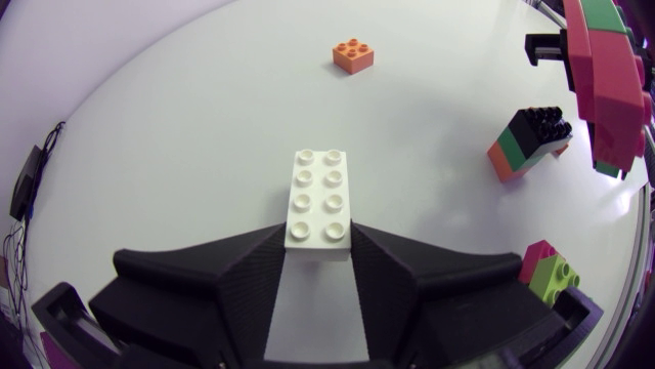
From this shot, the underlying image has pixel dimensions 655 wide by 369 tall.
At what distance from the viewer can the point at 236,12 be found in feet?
1.21

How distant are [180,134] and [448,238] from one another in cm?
25.9

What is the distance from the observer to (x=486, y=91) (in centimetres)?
19.6

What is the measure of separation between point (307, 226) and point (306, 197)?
0.056 feet

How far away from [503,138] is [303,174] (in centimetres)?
15.5

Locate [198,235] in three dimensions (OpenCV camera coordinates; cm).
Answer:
(-9.2, 5.3, 15.8)

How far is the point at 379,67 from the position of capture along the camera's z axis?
0.23m

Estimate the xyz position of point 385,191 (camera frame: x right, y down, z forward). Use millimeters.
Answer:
(48, 17, 159)

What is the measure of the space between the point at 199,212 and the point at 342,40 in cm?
24.9

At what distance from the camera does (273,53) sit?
26.1 centimetres

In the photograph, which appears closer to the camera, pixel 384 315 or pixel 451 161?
pixel 384 315

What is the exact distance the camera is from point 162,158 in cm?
20.2

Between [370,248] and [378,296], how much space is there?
0.055 ft

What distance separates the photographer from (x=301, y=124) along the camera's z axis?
0.647ft

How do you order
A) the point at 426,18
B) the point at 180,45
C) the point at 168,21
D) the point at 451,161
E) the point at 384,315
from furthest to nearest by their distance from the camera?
1. the point at 168,21
2. the point at 180,45
3. the point at 426,18
4. the point at 451,161
5. the point at 384,315

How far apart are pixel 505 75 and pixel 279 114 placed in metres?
0.29

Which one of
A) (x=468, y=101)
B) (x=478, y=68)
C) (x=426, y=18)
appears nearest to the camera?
(x=468, y=101)

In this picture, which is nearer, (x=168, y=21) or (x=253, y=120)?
(x=253, y=120)

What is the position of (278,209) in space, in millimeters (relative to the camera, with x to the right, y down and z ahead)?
(-27, 30, 161)

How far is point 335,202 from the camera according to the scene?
117 millimetres

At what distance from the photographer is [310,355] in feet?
0.36

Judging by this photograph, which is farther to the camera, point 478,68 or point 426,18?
point 426,18

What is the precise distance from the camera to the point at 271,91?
0.22 metres
